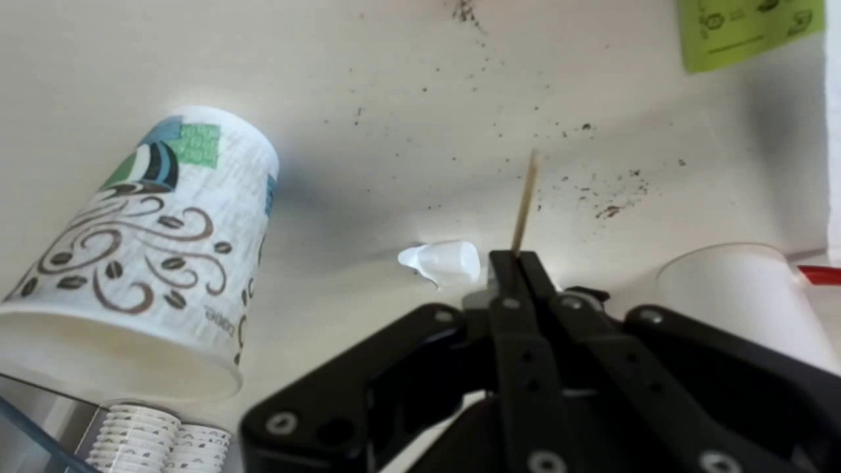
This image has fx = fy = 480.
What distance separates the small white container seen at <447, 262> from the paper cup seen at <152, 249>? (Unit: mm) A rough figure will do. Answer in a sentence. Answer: The estimated distance from the paper cup seen at <152, 249> to the small white container seen at <447, 262> is 162 millimetres.
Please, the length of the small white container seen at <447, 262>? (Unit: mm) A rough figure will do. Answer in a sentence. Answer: End to end, the small white container seen at <447, 262> spans about 42 millimetres.
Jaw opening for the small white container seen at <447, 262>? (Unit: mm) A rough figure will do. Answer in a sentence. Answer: In reality, the small white container seen at <447, 262> is 27 millimetres wide.
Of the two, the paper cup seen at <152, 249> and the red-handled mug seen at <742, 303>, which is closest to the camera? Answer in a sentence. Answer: Of the paper cup seen at <152, 249> and the red-handled mug seen at <742, 303>, the shallower in depth is the paper cup.
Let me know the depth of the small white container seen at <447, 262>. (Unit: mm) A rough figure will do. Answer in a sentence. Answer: The z-distance from the camera to the small white container seen at <447, 262> is 288 millimetres.
